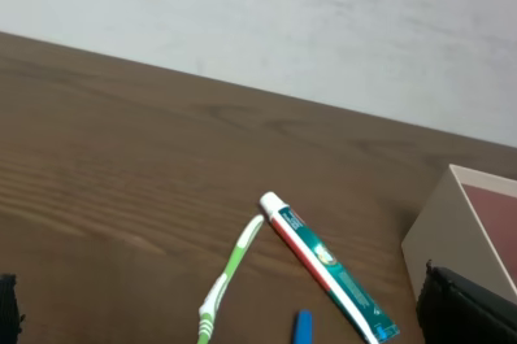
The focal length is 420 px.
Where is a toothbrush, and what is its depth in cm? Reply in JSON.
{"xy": [209, 309], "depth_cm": 27.7}
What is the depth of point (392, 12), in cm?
54.9
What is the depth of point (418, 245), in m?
0.336
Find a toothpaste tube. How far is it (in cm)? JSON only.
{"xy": [377, 329], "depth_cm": 28.9}
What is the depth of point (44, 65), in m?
0.554
